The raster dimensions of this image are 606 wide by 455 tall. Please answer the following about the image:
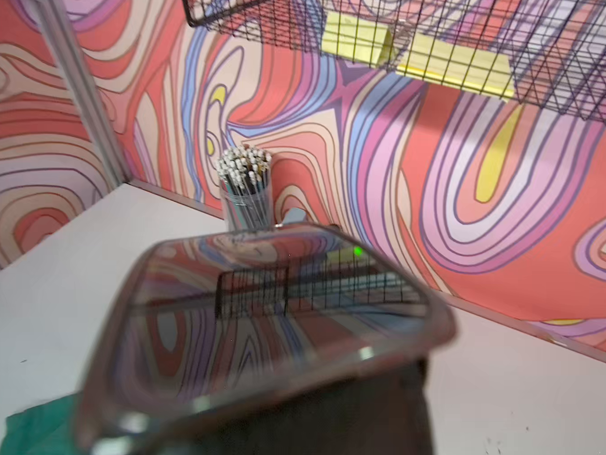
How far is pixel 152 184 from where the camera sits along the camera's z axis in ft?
2.40

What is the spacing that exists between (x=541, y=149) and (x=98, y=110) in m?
0.79

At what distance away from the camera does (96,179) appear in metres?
0.70

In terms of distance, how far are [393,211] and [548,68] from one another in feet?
0.87

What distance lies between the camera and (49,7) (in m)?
0.53

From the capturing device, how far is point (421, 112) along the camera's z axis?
0.41 m

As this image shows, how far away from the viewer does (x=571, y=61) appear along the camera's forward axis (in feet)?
1.00

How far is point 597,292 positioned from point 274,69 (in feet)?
1.92

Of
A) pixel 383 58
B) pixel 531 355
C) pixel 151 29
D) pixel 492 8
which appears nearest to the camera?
pixel 383 58

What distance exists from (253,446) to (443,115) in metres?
0.43

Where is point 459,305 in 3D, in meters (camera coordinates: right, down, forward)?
(0.284, 0.130, 0.529)

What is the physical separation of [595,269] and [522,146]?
215 millimetres

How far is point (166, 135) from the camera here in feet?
2.05

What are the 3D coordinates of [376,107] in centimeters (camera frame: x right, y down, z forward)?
(10.7, -16.2, 43.1)

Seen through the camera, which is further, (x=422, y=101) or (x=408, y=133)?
(x=408, y=133)

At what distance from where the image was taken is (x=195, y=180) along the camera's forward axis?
668 millimetres

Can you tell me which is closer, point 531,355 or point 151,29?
point 531,355

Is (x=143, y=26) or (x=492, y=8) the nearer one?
(x=492, y=8)

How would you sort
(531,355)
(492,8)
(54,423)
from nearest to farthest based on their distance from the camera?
(492,8) → (54,423) → (531,355)

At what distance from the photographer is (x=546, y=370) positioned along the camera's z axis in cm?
44.3

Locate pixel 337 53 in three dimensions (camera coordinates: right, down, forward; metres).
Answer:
(0.026, -0.122, 0.226)

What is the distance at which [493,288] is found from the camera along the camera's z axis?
51.0cm

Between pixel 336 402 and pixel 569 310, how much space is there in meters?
0.60
